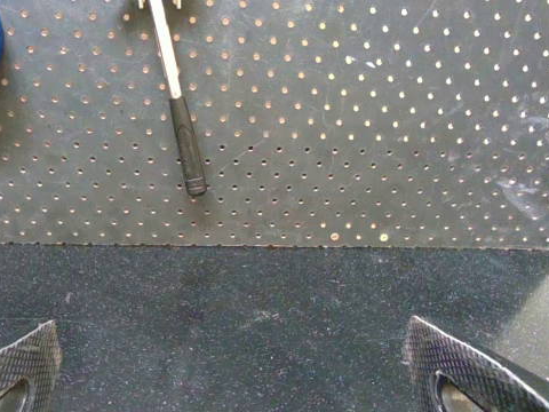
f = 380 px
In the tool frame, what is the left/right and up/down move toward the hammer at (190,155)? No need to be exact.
0.04m left, then 0.04m down.
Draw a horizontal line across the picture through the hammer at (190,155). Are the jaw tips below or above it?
Below.
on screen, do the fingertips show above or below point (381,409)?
Above.
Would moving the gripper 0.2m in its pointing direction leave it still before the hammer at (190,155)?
Yes.
